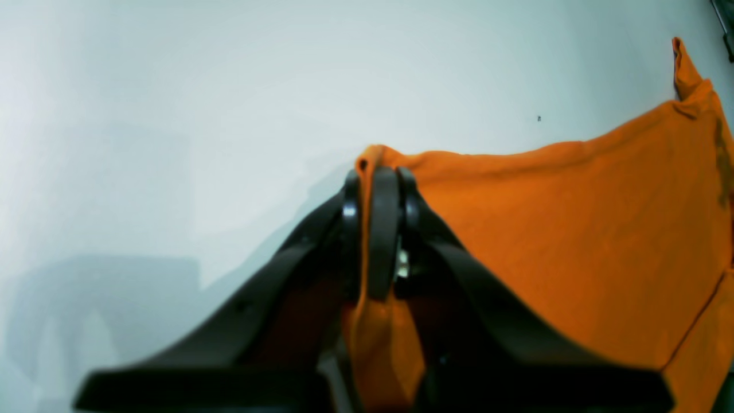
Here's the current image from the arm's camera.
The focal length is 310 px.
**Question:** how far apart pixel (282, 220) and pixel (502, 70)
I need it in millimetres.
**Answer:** Approximately 155mm.

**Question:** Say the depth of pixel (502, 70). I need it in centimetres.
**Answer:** The depth is 18.3cm.

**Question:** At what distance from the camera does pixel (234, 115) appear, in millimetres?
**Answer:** 112mm from the camera.

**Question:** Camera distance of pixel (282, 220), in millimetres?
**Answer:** It's roughly 115mm from the lens.

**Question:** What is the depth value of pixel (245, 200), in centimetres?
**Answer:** Pixel (245, 200) sits about 11.0cm away.

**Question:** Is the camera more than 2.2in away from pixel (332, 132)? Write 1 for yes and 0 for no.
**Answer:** 1

